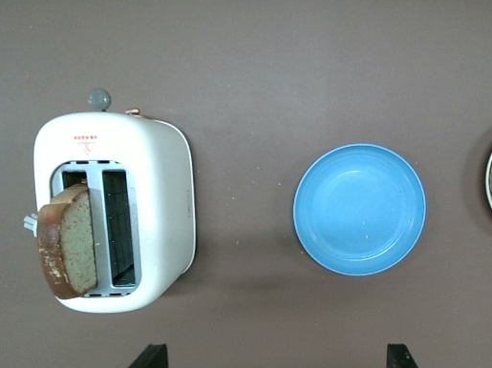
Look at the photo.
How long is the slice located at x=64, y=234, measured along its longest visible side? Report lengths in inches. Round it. ~4 in
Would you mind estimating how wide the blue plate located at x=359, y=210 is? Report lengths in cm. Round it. ~20 cm
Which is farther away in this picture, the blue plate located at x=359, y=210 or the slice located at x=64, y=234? The blue plate
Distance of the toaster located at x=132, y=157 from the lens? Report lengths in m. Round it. ~0.39 m
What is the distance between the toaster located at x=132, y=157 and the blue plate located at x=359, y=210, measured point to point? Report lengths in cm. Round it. ~33 cm
